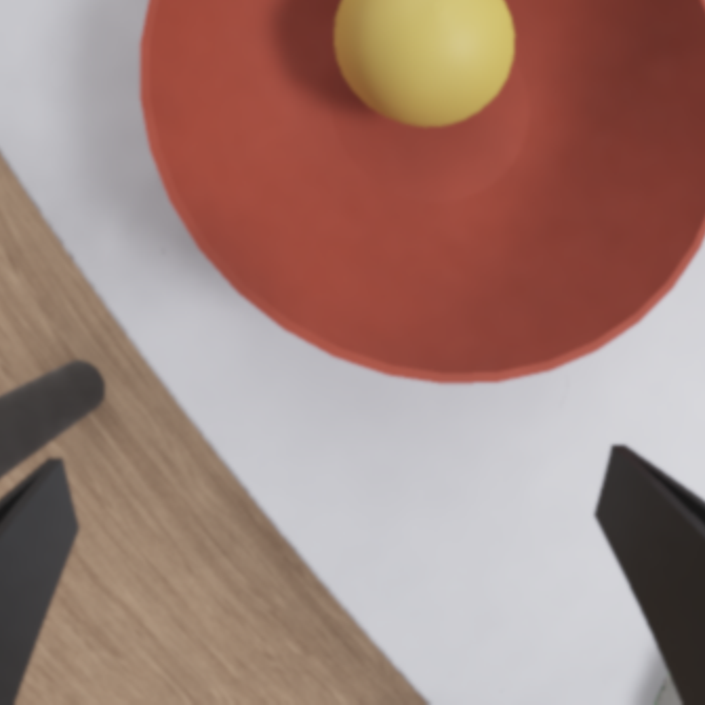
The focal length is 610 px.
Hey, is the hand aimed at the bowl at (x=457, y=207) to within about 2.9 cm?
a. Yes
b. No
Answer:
b.
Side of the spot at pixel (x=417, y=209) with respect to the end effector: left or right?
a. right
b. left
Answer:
a.
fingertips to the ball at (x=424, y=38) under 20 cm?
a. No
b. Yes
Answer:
b.
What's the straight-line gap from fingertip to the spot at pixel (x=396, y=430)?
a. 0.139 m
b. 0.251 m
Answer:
a.
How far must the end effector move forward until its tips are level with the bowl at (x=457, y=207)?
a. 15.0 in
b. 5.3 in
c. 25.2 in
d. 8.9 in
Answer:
b.
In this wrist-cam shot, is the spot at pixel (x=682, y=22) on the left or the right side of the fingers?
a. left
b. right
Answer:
b.
